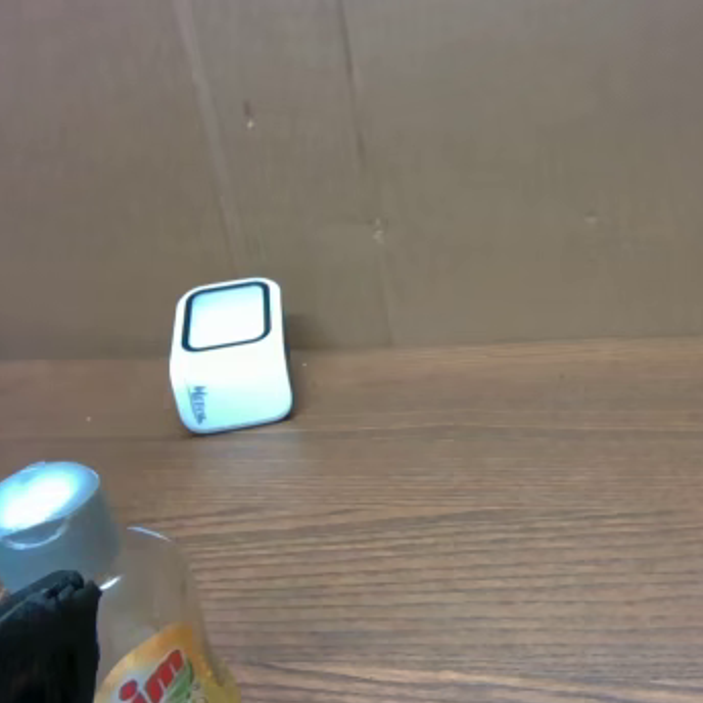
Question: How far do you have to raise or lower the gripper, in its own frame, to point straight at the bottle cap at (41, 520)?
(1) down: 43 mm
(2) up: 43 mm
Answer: (1) down: 43 mm

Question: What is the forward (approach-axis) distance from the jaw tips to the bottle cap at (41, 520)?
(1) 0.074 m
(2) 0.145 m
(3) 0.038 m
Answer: (1) 0.074 m

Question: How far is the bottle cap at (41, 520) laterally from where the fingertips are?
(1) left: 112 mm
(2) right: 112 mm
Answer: (1) left: 112 mm

